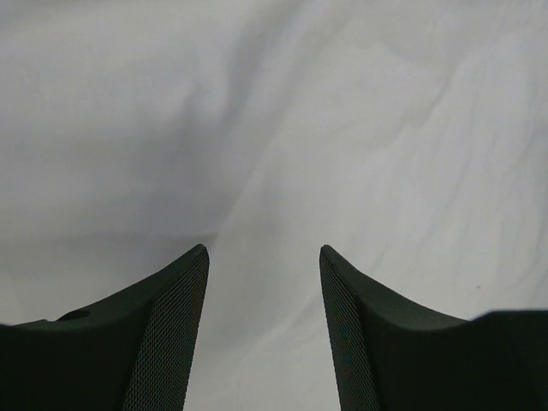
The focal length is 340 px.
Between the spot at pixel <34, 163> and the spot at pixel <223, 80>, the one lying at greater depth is the spot at pixel <223, 80>.
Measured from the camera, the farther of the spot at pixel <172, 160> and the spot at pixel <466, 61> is the spot at pixel <466, 61>.
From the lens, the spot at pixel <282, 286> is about 9.0 inches away.
